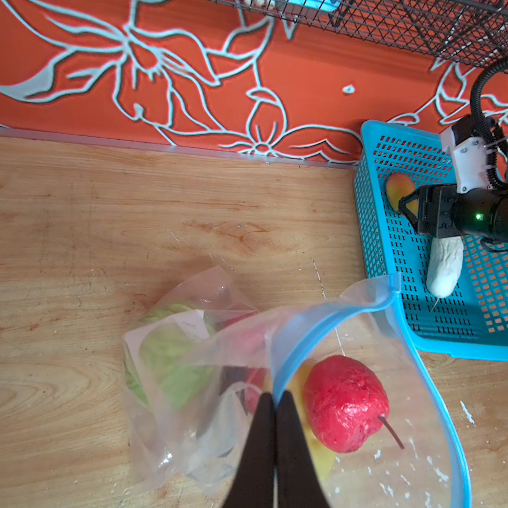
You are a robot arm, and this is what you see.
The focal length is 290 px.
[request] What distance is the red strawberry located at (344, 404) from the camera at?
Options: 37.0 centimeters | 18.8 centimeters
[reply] 18.8 centimeters
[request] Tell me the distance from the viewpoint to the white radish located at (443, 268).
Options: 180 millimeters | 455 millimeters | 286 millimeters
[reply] 455 millimeters
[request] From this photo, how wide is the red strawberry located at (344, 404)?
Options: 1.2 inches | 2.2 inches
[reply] 2.2 inches
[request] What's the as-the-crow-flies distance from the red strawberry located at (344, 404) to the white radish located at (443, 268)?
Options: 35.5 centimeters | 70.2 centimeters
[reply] 35.5 centimeters
